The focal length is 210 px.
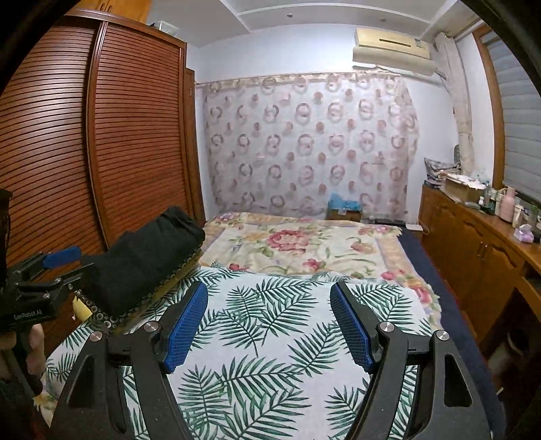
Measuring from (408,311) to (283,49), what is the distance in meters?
2.324

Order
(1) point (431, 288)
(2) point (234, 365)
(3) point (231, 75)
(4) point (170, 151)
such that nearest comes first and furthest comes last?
(2) point (234, 365), (1) point (431, 288), (4) point (170, 151), (3) point (231, 75)

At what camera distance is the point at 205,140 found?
210.4 cm

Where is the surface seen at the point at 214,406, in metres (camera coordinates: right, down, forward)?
(-0.054, 0.173, 0.158)

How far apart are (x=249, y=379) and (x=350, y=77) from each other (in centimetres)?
221.5

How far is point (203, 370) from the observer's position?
7.95 inches

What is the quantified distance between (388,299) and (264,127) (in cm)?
198.1

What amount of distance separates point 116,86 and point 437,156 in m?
2.504

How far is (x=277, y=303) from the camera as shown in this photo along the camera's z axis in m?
0.315

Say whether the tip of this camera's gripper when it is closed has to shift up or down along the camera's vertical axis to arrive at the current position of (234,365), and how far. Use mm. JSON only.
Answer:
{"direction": "down", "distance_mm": 115}

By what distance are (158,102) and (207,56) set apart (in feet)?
4.874

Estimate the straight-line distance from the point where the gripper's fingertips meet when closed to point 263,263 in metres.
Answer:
0.803

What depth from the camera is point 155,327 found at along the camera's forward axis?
0.073 metres

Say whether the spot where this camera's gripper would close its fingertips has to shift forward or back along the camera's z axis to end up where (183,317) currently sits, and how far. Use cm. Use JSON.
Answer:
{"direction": "back", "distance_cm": 4.3}

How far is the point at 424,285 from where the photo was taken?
2.094 ft

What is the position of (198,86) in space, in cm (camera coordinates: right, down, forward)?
(-77.5, -160.2, 188.4)

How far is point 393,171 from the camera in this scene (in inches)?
66.70

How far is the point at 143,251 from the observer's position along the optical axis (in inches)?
13.73

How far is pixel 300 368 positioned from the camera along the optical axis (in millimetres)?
205

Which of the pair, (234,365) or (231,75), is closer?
(234,365)

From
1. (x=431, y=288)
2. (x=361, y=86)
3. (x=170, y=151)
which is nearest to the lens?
(x=431, y=288)

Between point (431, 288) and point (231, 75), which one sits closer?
point (431, 288)

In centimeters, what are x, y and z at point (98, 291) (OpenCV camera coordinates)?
(-29.2, 10.1, 27.5)

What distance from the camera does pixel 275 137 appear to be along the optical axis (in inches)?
75.78

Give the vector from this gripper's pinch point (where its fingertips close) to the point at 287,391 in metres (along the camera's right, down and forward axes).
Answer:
(0.018, 0.126, 0.048)

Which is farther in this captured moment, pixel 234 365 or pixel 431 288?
pixel 431 288

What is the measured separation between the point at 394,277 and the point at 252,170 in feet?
5.656
